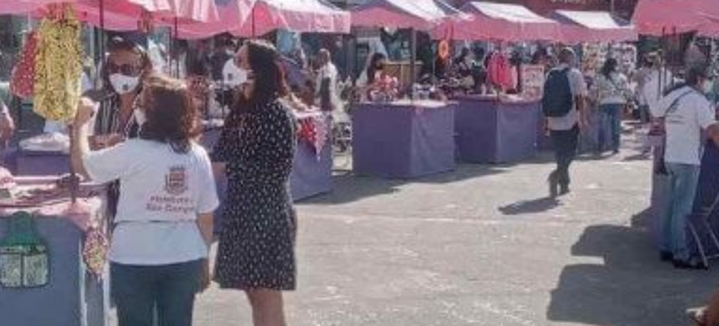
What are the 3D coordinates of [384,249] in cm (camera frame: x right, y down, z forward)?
(22, 75, 980)

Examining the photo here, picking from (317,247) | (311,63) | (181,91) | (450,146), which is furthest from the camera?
(311,63)

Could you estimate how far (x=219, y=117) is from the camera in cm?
1237

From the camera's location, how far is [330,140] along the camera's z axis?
44.3 ft

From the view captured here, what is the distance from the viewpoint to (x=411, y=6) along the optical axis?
16.4 m

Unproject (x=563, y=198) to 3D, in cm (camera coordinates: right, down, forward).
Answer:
(239, 42, 1309)

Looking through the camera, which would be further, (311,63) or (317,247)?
(311,63)

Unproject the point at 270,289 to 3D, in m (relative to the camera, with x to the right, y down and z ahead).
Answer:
(-0.43, 0.61, 5.45)

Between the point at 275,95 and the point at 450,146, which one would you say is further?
the point at 450,146

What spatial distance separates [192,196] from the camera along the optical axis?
16.3 feet

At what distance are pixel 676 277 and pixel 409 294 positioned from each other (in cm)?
226

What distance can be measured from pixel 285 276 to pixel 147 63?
3463mm

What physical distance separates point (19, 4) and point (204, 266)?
16.0 ft

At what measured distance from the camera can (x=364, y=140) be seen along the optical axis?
586 inches

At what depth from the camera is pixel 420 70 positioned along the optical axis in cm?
2683

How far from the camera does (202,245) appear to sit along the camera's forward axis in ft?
16.6

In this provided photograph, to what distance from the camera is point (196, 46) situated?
20.1 meters

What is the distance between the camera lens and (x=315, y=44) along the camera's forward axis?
29.3 meters

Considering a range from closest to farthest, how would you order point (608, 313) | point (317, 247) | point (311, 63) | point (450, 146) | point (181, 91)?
point (181, 91), point (608, 313), point (317, 247), point (450, 146), point (311, 63)

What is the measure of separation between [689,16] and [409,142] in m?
5.06

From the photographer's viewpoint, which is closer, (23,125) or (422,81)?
(23,125)

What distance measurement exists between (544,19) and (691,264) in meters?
10.7

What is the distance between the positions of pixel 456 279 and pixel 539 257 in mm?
1227
